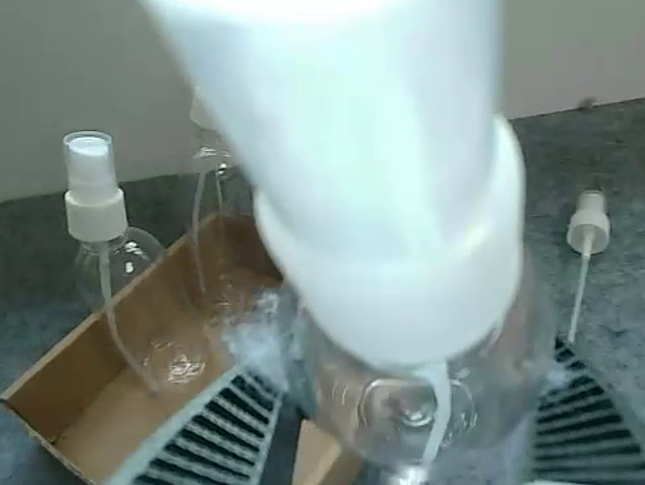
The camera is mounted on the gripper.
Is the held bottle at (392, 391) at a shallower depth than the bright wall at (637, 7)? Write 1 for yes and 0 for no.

1

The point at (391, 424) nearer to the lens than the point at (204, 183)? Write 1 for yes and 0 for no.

1

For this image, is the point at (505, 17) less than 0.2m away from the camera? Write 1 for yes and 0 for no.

0

